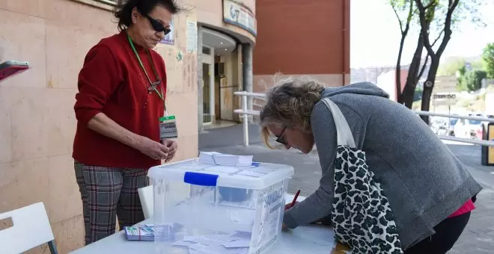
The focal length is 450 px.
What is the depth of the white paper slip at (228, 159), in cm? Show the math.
Edge pixels: (198, 157), (252, 161)
Actual span ≈ 20.3 cm
Span in pixels = √((252 - 198)² + (161 - 157)²) = 54 px
Distance = focal length × actual span / span in pixels = 450 × 20.3 / 54 = 169.2 cm
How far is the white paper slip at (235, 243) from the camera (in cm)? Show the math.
Edge pixels: (222, 244), (249, 242)
Actual span ≈ 9.0 cm
Span in pixels = √((249 - 222)² + (244 - 242)²) = 27 px
Distance = focal length × actual span / span in pixels = 450 × 9.0 / 27 = 150.0 cm
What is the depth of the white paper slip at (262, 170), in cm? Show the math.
Edge pixels: (247, 168), (274, 171)
Actual span ≈ 9.4 cm
Span in pixels = √((274 - 247)² + (171 - 168)²) = 27 px
Distance = focal length × actual span / span in pixels = 450 × 9.4 / 27 = 156.7 cm
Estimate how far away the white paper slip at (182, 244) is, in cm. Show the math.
Edge pixels: (172, 244), (195, 243)
Actual span ≈ 8.0 cm
Span in pixels = √((195 - 172)² + (244 - 243)²) = 23 px
Distance = focal length × actual span / span in pixels = 450 × 8.0 / 23 = 156.5 cm
